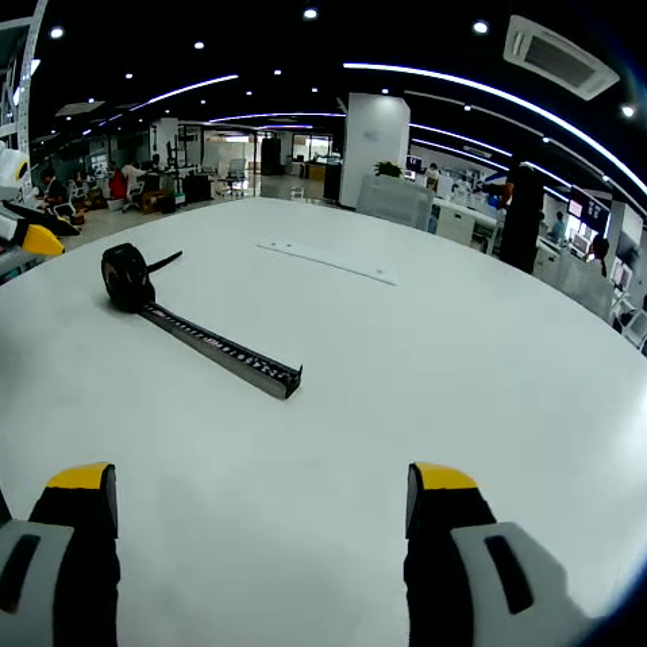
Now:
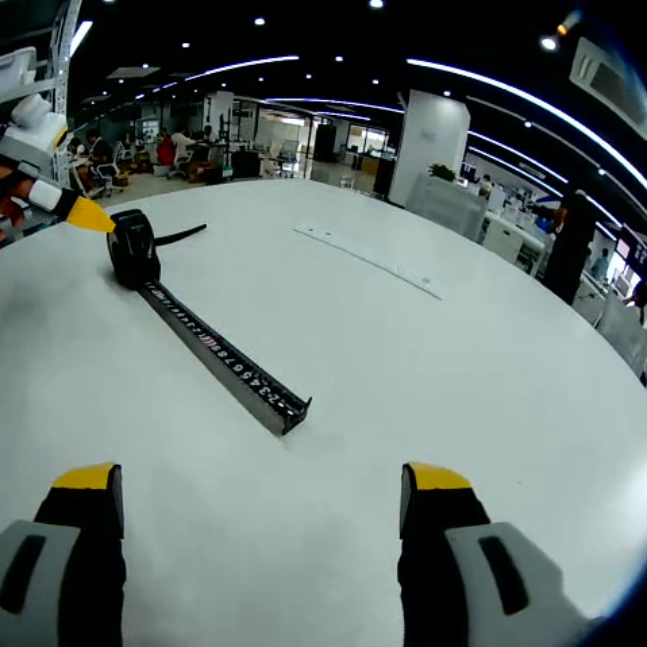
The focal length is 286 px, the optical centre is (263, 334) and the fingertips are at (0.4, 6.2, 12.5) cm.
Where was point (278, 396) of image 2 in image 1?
[276, 371]
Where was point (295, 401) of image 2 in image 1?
[290, 372]
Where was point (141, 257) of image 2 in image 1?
[138, 284]
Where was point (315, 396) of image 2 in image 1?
[303, 368]
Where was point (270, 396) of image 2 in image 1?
[270, 372]
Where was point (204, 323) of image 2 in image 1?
[204, 329]
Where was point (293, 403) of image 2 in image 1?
[289, 373]
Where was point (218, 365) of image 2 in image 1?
[224, 358]
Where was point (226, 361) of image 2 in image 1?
[230, 353]
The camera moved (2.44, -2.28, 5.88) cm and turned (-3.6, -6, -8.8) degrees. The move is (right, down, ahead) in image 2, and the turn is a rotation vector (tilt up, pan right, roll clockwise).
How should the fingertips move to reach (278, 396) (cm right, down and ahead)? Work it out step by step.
Same point in image 1: (276, 371)
Lens distortion: small
With the camera's turn undone = (276, 371) rotated by (3.6, 6, 8.8) degrees = (301, 357)
Shift in y = 357 - 396 = -39 px
Pixels from centre = 357 - 334 = 23 px
Depth = (focal length · move down - pixels from centre · move ahead) / shift = (286 · (-2.28) - 23 · 5.88) / (-39) = (-652.08 - 135.24) / (-39) = -787.32 / (-39) = 20.2 cm
Right of the camera = (x - centre x) · depth / focal length = (278 - 263) · 20.2 / 286 = 1.1 cm
Down from the camera = (y - centre y) · depth / focal length = (396 - 334) · 20.2 / 286 = 4.4 cm
From the fingertips = (right, down, depth) - fingertips = (1.1, 4.4, 20.2) - (0.4, 6.2, 12.5) = (0.7, -1.8, 7.7) cm
Between the fingers? no
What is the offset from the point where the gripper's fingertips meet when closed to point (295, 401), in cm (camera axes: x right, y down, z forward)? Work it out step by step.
Same point in image 1: (290, 372)
Lens distortion: small
With the camera's turn undone = (290, 372) rotated by (3.6, 6, 8.8) degrees = (315, 360)
Shift in y = 360 - 401 = -41 px
Pixels from centre = 360 - 334 = 26 px
Depth = (focal length · move down - pixels from centre · move ahead) / shift = (286 · (-2.28) - 26 · 5.88) / (-41) = (-652.08 - 152.88) / (-41) = -804.96 / (-41) = 19.6 cm
Right of the camera = (x - centre x) · depth / focal length = (295 - 263) · 19.6 / 286 = 2.2 cm
Down from the camera = (y - centre y) · depth / focal length = (401 - 334) · 19.6 / 286 = 4.6 cm
From the fingertips = (right, down, depth) - fingertips = (2.2, 4.6, 19.6) - (0.4, 6.2, 12.5) = (1.8, -1.6, 7.1) cm
Between the fingers? no
